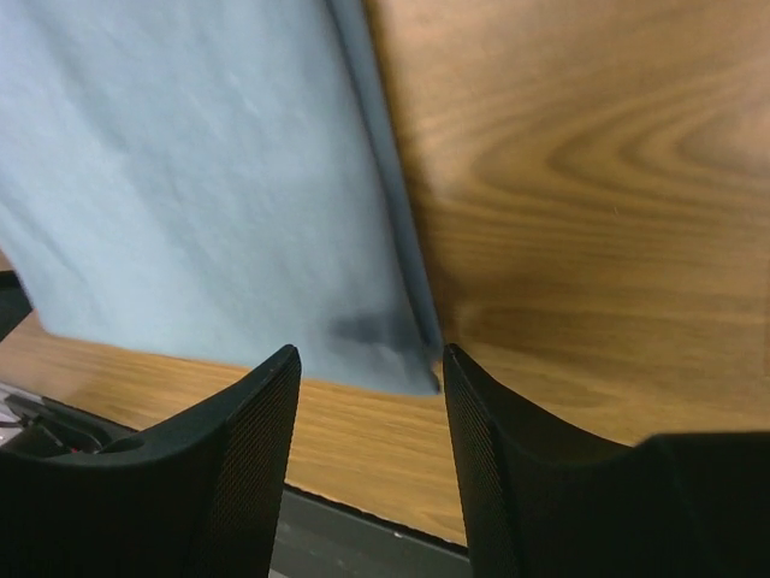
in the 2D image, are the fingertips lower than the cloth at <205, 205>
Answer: yes
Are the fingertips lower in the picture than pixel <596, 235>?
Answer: yes
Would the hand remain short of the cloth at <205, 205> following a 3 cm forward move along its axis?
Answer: yes
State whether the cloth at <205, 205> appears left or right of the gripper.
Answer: left
